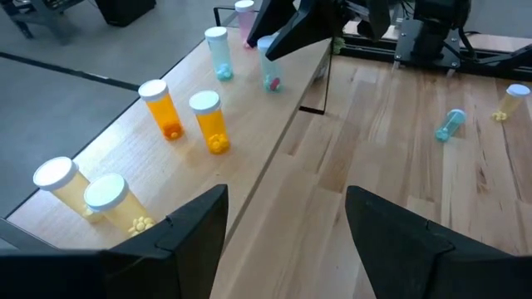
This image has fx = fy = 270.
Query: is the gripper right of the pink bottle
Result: yep
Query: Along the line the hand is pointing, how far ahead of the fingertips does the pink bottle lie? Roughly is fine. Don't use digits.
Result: thirteen inches
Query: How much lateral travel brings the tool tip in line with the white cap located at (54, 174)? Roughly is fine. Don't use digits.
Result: left six inches
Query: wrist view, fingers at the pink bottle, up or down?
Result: up
